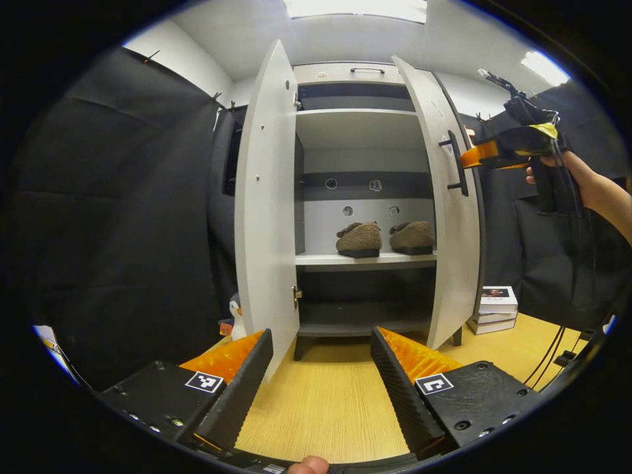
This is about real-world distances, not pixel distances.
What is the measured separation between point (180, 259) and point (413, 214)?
0.90m

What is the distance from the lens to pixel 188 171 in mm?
729

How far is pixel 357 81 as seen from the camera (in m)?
0.48

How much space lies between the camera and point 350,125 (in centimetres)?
55.5

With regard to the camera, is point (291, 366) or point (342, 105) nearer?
point (291, 366)

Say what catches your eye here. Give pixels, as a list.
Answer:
- wooden floor [318,401]
- handle [457,157]

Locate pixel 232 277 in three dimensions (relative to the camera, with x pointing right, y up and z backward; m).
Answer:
(-0.367, -0.198, -0.850)

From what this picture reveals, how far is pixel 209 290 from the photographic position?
794 millimetres

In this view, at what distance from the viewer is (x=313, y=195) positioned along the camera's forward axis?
74.8 centimetres

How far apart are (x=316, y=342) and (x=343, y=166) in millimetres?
681

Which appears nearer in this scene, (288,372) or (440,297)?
(440,297)

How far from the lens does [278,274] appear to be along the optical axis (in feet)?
1.13

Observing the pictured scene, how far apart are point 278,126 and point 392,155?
525mm

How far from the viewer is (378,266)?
668 millimetres

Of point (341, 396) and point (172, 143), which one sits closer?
point (341, 396)

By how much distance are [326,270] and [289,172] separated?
391 mm

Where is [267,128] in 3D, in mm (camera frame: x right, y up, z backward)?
(-80, 196, -288)

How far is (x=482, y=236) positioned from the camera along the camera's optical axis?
40.7cm
